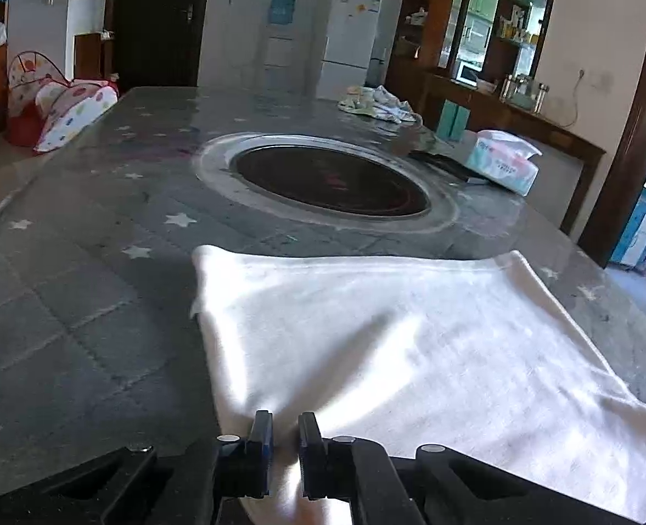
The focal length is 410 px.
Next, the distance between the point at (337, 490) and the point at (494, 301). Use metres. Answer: 0.240 m
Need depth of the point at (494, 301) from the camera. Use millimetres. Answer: 294 mm
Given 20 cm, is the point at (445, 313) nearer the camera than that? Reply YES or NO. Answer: NO
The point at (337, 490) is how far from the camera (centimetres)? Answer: 9.4 cm
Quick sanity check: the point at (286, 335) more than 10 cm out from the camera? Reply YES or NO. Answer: YES
